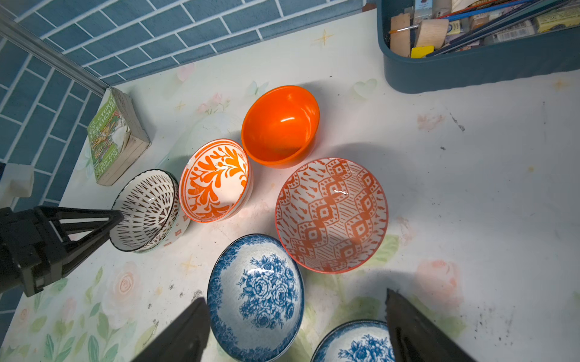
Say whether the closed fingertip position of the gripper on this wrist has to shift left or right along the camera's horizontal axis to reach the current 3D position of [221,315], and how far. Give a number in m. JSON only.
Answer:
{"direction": "left", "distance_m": 0.082}

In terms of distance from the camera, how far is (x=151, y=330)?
31.1 cm

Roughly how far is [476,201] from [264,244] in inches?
9.50

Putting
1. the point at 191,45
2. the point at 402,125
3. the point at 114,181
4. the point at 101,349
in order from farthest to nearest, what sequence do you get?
the point at 191,45, the point at 114,181, the point at 101,349, the point at 402,125

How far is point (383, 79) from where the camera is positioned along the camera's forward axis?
0.995 feet

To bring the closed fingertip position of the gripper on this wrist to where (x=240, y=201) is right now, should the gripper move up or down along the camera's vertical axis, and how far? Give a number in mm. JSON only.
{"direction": "up", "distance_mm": 33}

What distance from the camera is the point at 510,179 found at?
218 millimetres

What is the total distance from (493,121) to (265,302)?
1.117 ft

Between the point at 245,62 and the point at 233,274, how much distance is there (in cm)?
38.5

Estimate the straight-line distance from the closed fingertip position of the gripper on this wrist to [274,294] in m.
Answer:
0.180

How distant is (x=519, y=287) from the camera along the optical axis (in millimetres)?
191

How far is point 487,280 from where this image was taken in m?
0.200

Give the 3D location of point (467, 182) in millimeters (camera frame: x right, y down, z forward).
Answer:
(198, -6, 230)

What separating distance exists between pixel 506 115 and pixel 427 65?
107 mm

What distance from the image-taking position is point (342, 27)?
14.17 inches

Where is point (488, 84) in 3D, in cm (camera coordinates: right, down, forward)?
(24.4, -11.9, 25.2)

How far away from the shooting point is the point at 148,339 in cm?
30.9

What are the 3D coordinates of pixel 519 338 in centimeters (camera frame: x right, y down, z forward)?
(20.4, 12.7, 18.1)

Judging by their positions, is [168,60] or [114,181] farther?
[168,60]

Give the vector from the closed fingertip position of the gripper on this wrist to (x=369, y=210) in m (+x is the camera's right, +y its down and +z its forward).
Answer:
(0.087, -0.026, 0.137)

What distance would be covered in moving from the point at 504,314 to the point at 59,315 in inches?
27.18

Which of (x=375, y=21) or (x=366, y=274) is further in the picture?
(x=375, y=21)

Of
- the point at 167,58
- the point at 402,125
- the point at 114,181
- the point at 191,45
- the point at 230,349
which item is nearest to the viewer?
the point at 230,349

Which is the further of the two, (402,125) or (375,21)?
(375,21)

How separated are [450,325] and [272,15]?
0.532m

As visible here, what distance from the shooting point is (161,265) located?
342 millimetres

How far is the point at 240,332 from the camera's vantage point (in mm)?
232
